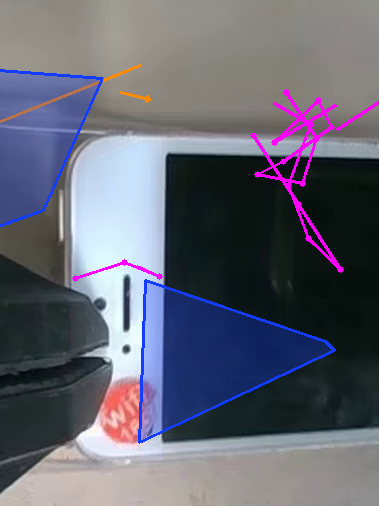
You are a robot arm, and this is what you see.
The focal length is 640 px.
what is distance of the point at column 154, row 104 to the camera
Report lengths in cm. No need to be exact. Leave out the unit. 12
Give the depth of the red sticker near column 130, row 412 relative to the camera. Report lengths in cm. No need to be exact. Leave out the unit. 11
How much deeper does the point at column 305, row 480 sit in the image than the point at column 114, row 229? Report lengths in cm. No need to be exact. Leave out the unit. 3
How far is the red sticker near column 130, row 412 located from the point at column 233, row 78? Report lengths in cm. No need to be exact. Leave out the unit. 7
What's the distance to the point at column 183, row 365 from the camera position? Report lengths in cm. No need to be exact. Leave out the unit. 11
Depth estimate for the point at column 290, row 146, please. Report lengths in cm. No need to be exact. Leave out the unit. 12
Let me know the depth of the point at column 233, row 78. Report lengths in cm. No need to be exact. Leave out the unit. 13
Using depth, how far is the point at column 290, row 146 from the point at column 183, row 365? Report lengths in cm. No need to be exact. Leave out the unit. 4
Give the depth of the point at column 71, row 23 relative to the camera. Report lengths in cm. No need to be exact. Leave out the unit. 11
